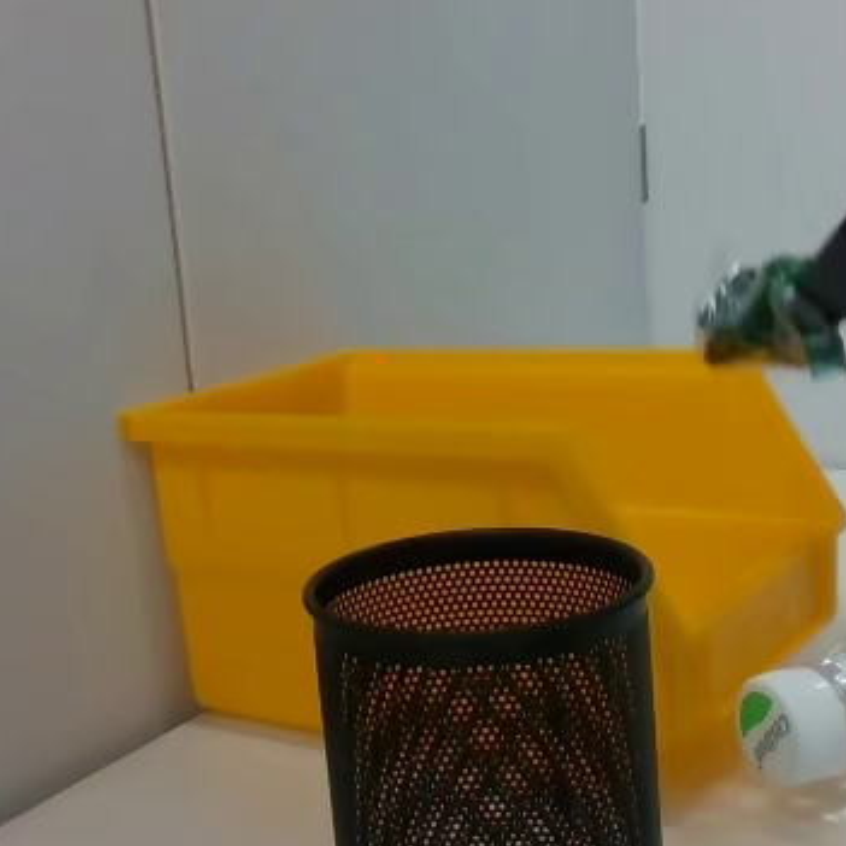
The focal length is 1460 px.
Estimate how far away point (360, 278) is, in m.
0.641
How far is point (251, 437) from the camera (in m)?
0.494
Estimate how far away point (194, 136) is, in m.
0.549
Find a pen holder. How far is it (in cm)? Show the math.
Location: (480, 654)
Edge pixels: (334, 801), (657, 788)
Apparent size = √((657 − 334)² + (801 − 788)²) = 323 px
Actual size ≈ 7.4 cm
Distance from the camera = focal length × actual size ÷ apparent size = 1460 × 7.4 ÷ 323 = 33.4 cm
